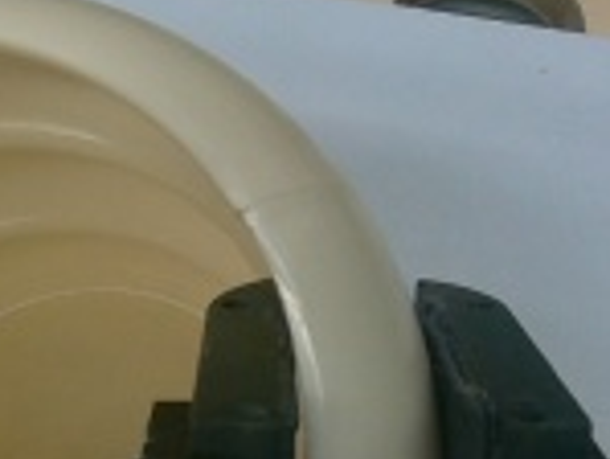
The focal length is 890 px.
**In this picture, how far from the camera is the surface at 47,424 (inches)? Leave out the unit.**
6.2

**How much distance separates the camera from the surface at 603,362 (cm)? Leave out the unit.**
17.3

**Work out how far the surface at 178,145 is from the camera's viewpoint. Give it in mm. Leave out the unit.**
96

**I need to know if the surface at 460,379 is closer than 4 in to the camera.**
yes

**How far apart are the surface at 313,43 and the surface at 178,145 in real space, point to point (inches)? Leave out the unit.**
4.5

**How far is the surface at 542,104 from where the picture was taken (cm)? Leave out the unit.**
19.6

